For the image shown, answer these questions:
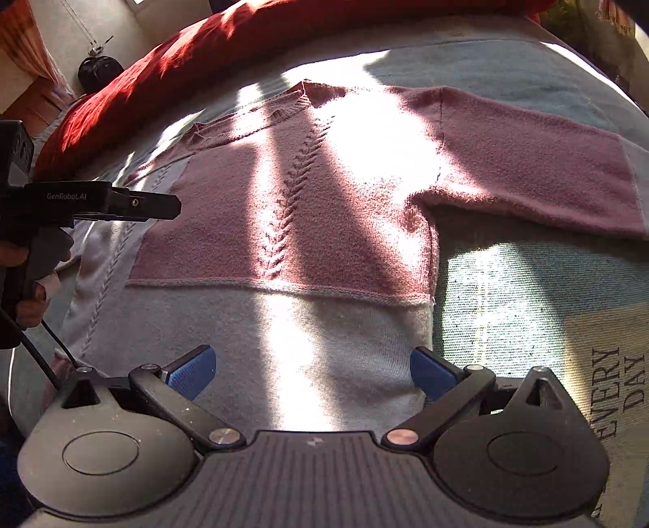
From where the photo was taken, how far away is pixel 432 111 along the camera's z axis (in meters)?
0.233

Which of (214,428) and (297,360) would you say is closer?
(214,428)

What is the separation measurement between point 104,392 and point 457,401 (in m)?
0.097

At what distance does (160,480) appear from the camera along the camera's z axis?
39 millimetres

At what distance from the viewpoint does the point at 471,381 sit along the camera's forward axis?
0.258ft

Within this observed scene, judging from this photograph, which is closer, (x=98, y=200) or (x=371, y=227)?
(x=98, y=200)

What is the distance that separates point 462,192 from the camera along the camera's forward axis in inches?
6.78

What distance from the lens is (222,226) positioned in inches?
9.70

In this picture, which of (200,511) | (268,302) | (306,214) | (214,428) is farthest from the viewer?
(306,214)

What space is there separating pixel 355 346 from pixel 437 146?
0.536ft

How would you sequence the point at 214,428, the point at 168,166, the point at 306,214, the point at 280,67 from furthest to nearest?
the point at 280,67 → the point at 168,166 → the point at 306,214 → the point at 214,428

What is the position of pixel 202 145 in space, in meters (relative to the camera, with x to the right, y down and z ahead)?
(-0.152, -0.181, 0.362)

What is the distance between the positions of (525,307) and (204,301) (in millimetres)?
216

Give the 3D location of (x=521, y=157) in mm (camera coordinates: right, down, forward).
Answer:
(158, -93, 177)

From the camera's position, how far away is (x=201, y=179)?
30.6cm

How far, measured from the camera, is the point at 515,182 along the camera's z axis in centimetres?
17.1

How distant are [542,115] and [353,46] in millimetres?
346

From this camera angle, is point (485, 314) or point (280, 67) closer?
point (485, 314)

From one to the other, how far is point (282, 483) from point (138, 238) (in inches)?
13.18

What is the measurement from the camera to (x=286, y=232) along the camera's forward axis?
0.217 meters

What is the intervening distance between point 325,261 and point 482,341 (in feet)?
0.355

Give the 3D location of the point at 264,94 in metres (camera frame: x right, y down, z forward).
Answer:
(-0.076, -0.279, 0.391)

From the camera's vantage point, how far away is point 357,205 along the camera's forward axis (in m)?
0.209
